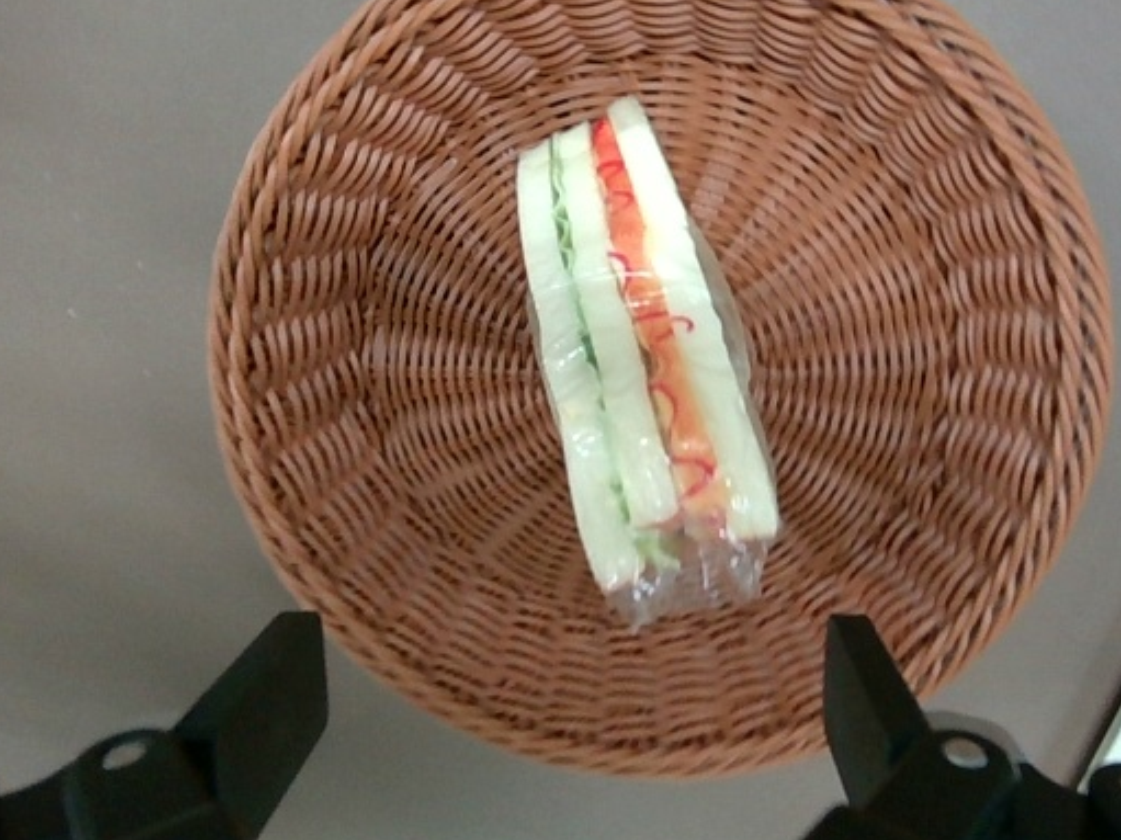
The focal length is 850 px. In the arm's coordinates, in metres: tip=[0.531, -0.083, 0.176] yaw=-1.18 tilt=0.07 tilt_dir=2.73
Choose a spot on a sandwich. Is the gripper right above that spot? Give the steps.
Sandwich: pixel (635, 354)
Going straight down, the gripper lands at: (603, 528)
Error right in the picture ≈ 0.007 m
Error up in the picture ≈ 0.037 m
Picture right, in the arm's axes = (cos(yaw), sin(yaw)) = (cos(-1.18), sin(-1.18)) = (0.381, -0.925)
Picture up, in the arm's axes = (-sin(yaw), cos(yaw)) = (0.925, 0.381)
Move = error right × picture right + error up × picture up = 0.007 × (0.381, -0.925) + 0.037 × (0.925, 0.381) = (0.037, 0.008) m
New position = tip + move = (0.531, -0.083) + (0.037, 0.008) = (0.568, -0.075) m
Length of the move = √(0.037² + 0.008²) = 0.038 m
Lined up (within 0.02 m)? 0.038 ≥ 0.02, so no
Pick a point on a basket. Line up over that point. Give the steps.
Basket: pixel (946, 367)
Going straight down, the gripper lands at: (603, 528)
Error right in the picture ≈ 0.116 m
Error up in the picture ≈ 0.014 m
Picture right, in the arm's axes = (cos(yaw), sin(yaw)) = (cos(-1.18), sin(-1.18)) = (0.381, -0.925)
Picture up, in the arm's axes = (-sin(yaw), cos(yaw)) = (0.925, 0.381)
Move = error right × picture right + error up × picture up = 0.116 × (0.381, -0.925) + 0.014 × (0.925, 0.381) = (0.057, -0.102) m
New position = tip + move = (0.531, -0.083) + (0.057, -0.102) = (0.588, -0.185) m
Length of the move = √(0.057² + (-0.102)²) = 0.117 m
Lined up before the move (within 0.02 m)? 0.117 ≥ 0.02, so no
